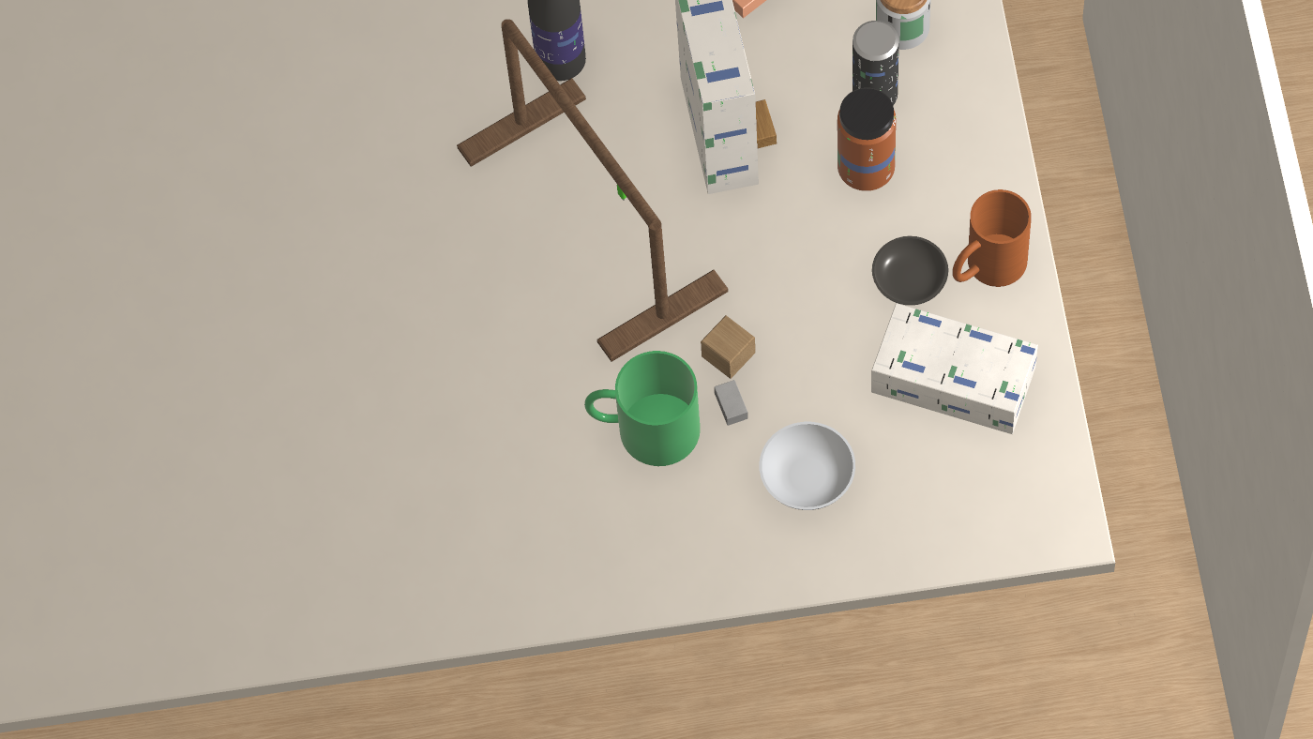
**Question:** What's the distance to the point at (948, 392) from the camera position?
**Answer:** ~474 centimetres

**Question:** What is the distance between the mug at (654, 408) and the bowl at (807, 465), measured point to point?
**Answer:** ~19 centimetres

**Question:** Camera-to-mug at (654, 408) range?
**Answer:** ~480 centimetres

